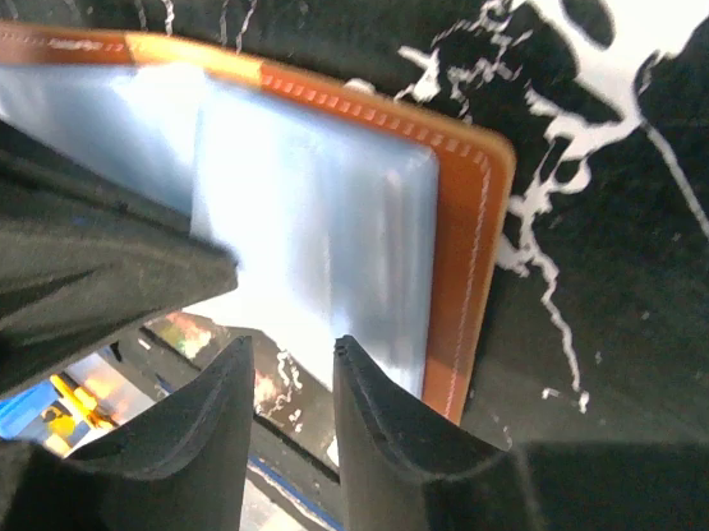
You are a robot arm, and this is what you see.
**What's the depth of pixel x=268, y=188 in this frame, in mm?**
134

**What's the depth of pixel x=41, y=227 in this frame, in mm?**
116

**What's the depth of pixel x=134, y=438 in this frame, in mm?**
74

**What's the depth of pixel x=280, y=442 in this frame, in mm?**
313

**What's the depth of pixel x=597, y=70 in this frame, in mm?**
83

**What's the depth of pixel x=397, y=314 in this frame, in mm?**
137

